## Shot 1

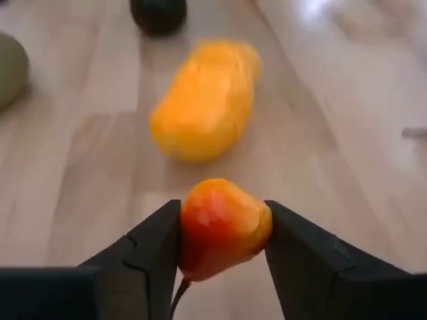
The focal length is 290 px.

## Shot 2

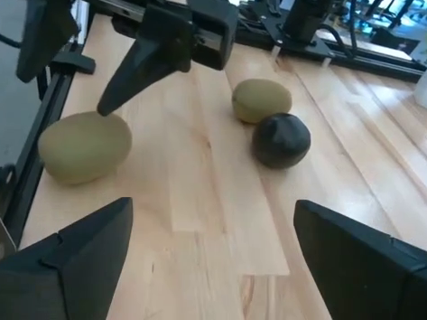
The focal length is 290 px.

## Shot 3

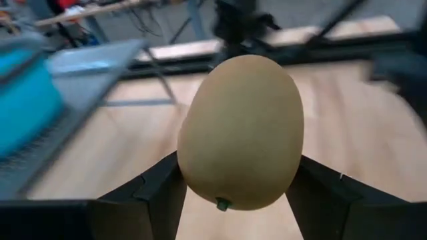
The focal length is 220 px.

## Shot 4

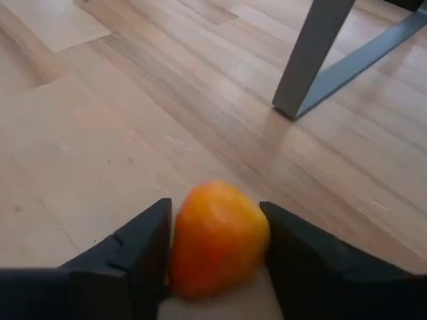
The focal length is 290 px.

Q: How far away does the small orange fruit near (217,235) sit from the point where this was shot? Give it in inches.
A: 3
